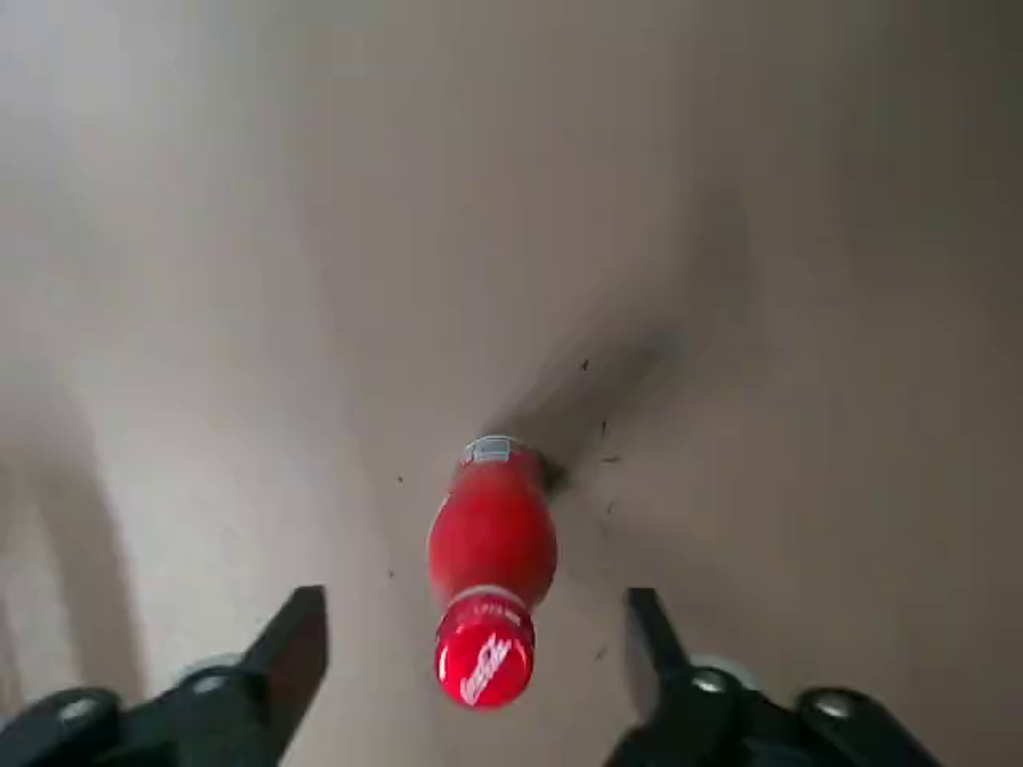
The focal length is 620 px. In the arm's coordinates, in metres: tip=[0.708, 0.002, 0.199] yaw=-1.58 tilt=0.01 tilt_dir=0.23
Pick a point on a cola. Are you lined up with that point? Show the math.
Cola: at (491, 569)
Going straight down, the gripper lands at: (491, 514)
Offset right in the picture ≈ 0.000 m
Offset up in the picture ≈ -0.011 m
Picture right, in the arm's axes = (cos(yaw), sin(yaw)) = (cos(-1.58), sin(-1.58)) = (-0.009, -1.000)
Picture up, in the arm's axes = (-sin(yaw), cos(yaw)) = (1.000, -0.009)
Move = offset right × picture right + offset up × picture up = 0.000 × (-0.009, -1.000) + (-0.011) × (1.000, -0.009) = (-0.011, 0.000) m
Target = tip + move = (0.708, 0.002) + (-0.011, 0.000) = (0.697, 0.002) m
Length of the move = √((-0.011)² + 0.000²) = 0.011 m
Lined up (within 0.02 m)? 0.011 < 0.02, so yes
